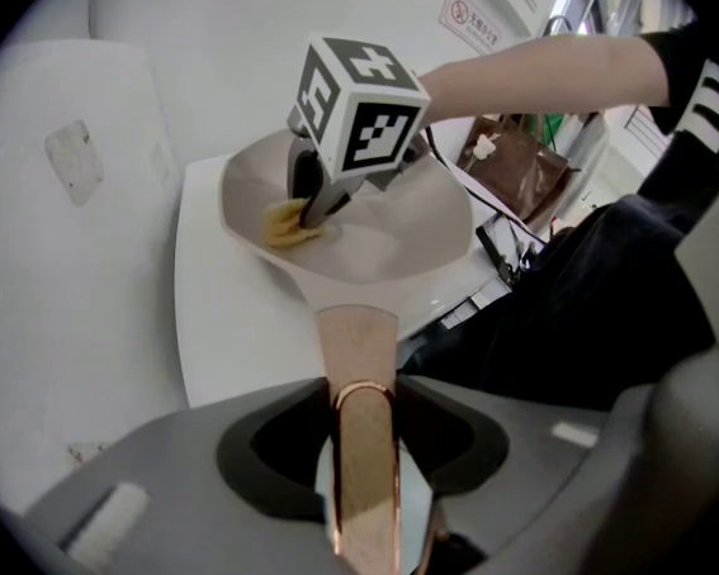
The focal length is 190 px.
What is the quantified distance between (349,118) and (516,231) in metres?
0.496

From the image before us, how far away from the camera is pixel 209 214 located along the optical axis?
0.654 ft

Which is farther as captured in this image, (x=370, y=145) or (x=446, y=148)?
(x=446, y=148)

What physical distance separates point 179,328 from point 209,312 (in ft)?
0.101

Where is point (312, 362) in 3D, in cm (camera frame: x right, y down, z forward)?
(-3.8, 6.2, 14.7)

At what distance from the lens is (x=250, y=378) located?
0.408 ft

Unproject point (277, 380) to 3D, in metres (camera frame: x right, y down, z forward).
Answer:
(-0.063, 0.072, 0.132)

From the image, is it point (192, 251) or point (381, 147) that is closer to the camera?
point (381, 147)

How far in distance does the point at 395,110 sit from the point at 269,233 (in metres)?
0.178

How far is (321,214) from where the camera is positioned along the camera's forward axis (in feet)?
0.679

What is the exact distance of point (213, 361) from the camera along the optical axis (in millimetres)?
121

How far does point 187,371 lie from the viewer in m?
0.110

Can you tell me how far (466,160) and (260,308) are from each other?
0.793 m

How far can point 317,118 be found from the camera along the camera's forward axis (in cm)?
10.1

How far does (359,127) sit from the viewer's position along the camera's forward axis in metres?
0.092

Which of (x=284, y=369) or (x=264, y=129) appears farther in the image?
(x=264, y=129)

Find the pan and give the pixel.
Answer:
(392, 229)

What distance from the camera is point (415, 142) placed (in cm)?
18.4
